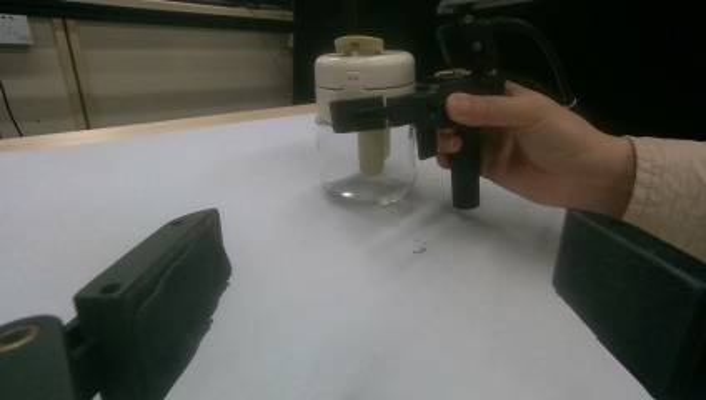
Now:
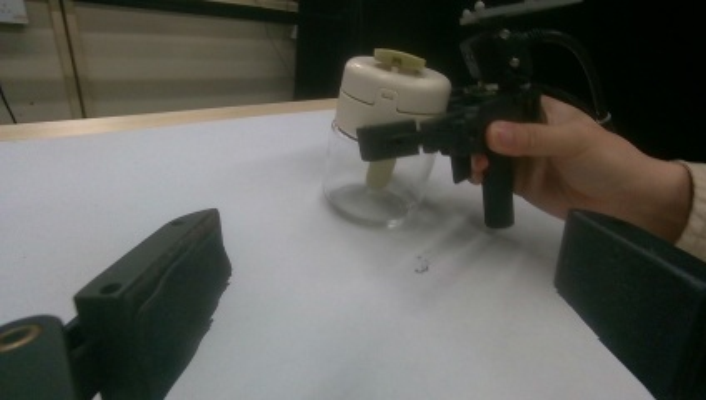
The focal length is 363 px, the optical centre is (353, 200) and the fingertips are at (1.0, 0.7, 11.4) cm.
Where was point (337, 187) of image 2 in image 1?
[335, 180]
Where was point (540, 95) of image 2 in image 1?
[506, 80]
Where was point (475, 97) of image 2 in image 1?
[442, 79]
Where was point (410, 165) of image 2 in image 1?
[400, 153]
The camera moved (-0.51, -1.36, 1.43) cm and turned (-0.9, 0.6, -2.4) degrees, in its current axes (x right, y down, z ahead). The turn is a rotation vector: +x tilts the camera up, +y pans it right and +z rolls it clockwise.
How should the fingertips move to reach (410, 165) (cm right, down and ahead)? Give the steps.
Match in image 1: (400, 153)
Lens distortion: small
Without the rotation = (400, 153) rotated by (0.9, -0.6, 2.4) degrees = (398, 149)
Parallax in y = 149 - 165 = -16 px
Pixels from centre = 149 - 200 = -51 px
Depth = (focal length * move down - pixels from centre * move ahead) / parallax = (363 * (-1.36) - (-51) * 1.43) / (-16) = (-493.68 - (-72.93)) / (-16) = -420.75 / (-16) = 26.3 cm
Right of the camera = (x - centre x) * depth / focal length = (410 - 353) * 26.3 / 363 = 4.1 cm
Down from the camera = (y - centre y) * depth / focal length = (165 - 200) * 26.3 / 363 = -2.5 cm
From the fingertips = (right, down, depth) - fingertips = (4.1, -2.5, 26.3) - (1.0, 0.7, 11.4) = (3.1, -3.2, 14.9) cm
Between the fingers? no
